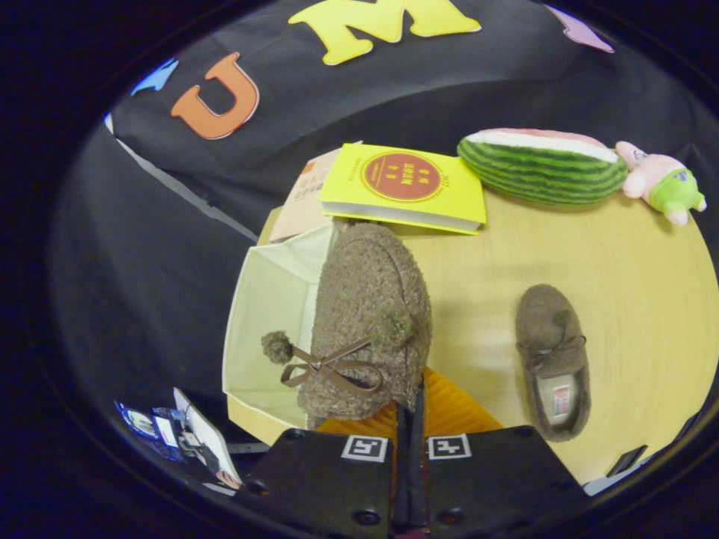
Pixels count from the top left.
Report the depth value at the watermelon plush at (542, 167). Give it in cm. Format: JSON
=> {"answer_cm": 23.5}
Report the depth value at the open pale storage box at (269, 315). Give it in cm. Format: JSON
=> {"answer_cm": 39.3}
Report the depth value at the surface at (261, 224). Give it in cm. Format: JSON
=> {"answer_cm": 98.0}
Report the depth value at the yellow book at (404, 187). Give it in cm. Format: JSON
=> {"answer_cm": 36.0}
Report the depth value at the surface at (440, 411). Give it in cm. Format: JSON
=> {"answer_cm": 8.7}
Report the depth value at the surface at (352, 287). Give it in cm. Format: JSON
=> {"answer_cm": 14.1}
